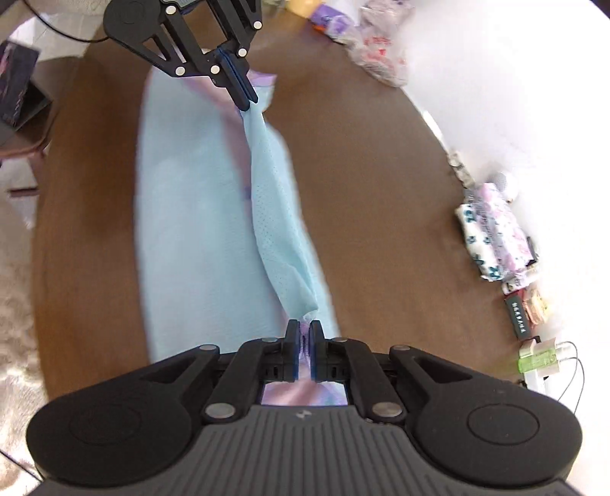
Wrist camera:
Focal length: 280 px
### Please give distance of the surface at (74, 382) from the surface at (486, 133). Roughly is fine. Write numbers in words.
eighty-three centimetres

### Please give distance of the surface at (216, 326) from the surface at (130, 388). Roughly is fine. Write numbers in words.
twelve centimetres

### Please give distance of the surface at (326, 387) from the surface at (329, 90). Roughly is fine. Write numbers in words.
forty-four centimetres

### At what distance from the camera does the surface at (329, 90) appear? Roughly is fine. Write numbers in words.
forty-two centimetres

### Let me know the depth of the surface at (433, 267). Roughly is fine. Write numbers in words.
thirty-five centimetres

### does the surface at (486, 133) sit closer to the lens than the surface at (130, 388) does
no

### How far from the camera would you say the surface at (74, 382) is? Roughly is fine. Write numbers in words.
eleven centimetres

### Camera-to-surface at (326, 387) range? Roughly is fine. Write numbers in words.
twenty centimetres

